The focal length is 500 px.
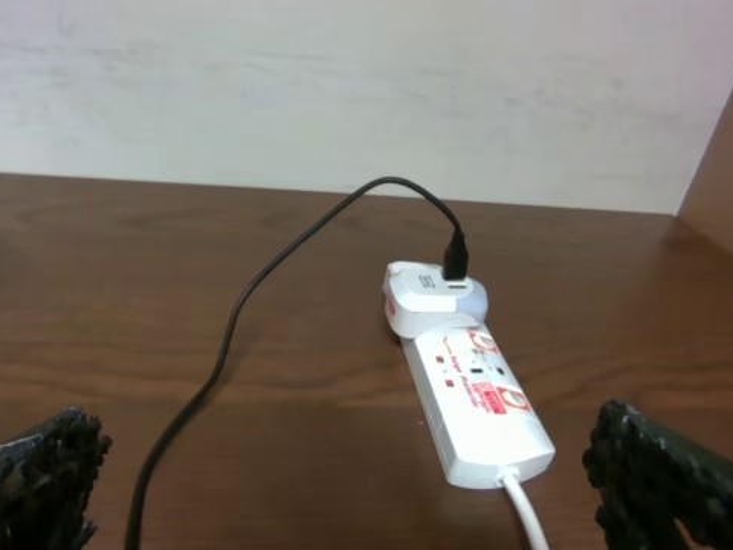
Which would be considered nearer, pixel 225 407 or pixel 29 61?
pixel 225 407

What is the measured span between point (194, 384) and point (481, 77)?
1.528 feet

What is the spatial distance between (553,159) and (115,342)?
551 mm

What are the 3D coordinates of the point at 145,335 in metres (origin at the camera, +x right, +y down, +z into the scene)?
(-0.161, 0.044, 0.351)

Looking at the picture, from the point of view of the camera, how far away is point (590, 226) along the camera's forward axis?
629mm

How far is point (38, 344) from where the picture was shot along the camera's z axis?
329 mm

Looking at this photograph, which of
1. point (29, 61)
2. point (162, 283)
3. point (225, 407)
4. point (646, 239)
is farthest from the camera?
point (646, 239)

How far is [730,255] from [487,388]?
46.7 cm

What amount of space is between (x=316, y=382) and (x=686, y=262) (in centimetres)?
47.2

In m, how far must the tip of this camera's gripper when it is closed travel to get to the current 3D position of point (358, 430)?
0.221

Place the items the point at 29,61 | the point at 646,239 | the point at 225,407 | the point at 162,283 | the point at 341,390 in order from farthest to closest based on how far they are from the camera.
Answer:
the point at 646,239
the point at 29,61
the point at 162,283
the point at 341,390
the point at 225,407

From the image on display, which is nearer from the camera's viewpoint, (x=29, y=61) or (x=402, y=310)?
(x=402, y=310)

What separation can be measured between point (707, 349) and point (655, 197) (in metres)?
0.326

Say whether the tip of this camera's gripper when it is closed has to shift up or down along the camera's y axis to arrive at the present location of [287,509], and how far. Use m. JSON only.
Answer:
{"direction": "down", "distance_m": 0.087}

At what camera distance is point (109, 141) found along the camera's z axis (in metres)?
0.546

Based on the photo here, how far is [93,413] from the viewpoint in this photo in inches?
11.30

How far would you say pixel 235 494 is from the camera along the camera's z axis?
25.7 centimetres

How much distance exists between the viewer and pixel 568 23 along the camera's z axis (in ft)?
1.845

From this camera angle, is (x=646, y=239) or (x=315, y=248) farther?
(x=646, y=239)

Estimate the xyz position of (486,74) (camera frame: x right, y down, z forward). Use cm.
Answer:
(13.7, -23.1, 57.7)

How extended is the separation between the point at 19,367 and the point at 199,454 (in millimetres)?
144

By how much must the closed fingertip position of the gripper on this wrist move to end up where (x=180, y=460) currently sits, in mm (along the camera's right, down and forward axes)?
(-97, 69, 174)

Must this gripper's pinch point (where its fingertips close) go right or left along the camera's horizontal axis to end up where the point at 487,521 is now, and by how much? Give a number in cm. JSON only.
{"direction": "right", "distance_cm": 7.0}

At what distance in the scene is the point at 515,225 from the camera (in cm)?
60.4

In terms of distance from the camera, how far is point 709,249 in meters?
0.618

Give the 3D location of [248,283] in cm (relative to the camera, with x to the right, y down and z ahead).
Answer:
(-10.3, 0.7, 42.5)

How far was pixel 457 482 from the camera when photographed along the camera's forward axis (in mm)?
281
